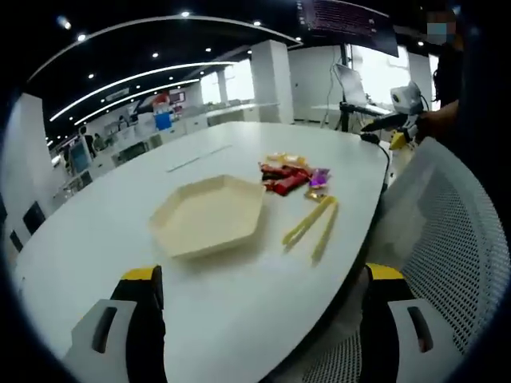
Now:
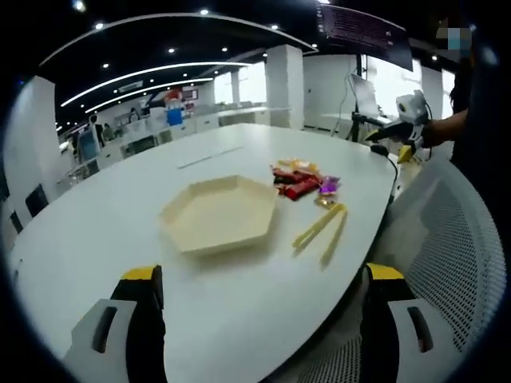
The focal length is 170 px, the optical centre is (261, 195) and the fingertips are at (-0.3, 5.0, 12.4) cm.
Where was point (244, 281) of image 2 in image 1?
[236, 281]
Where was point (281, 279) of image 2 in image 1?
[272, 278]
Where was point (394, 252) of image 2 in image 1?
[392, 241]
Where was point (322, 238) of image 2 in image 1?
[313, 233]
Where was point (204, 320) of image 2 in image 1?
[201, 322]
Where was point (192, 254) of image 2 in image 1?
[183, 257]
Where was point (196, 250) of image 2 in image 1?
[187, 253]
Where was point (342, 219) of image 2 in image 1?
[333, 211]
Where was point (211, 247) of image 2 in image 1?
[202, 249]
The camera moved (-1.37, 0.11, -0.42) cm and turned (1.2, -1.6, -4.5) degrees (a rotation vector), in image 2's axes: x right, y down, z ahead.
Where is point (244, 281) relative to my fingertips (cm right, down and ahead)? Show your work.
Same point in image 1: (236, 281)
Lens distortion: too large to triangulate
Depth ≈ 19.3 cm
Right of the camera ≈ -2.1 cm
Down from the camera ≈ 10.8 cm
Offset = (right, down, depth) - fingertips = (-2.1, 10.8, 19.3) - (-0.3, 5.0, 12.4) = (-1.8, 5.8, 6.9) cm
Between the fingers? no
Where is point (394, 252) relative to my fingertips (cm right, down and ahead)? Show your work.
Same point in image 1: (392, 241)
Lens distortion: too large to triangulate
Depth ≈ 20.1 cm
Right of the camera ≈ 21.8 cm
Down from the camera ≈ 9.4 cm
Offset = (right, down, depth) - fingertips = (21.8, 9.4, 20.1) - (-0.3, 5.0, 12.4) = (22.1, 4.4, 7.7) cm
Between the fingers? no
